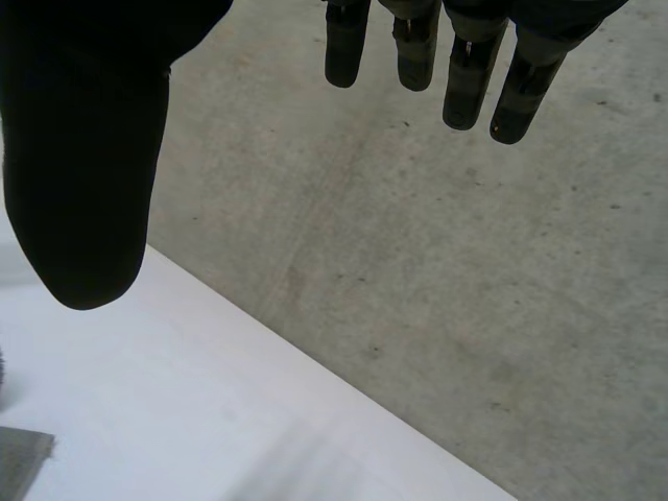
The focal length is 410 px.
distance camera the towel at pixel (20, 459)
Answer:
about 31.7 centimeters
Range to pixel (110, 363)?
Answer:
about 46.5 centimeters
Guess how far pixel (643, 291) is from the lens.
Answer:
about 56.4 centimeters
Estimate depth: pixel (314, 414).
Answer:
about 56.9 centimeters
Pixel (365, 483) or pixel (203, 94), which one's closer?
Answer:
pixel (365, 483)
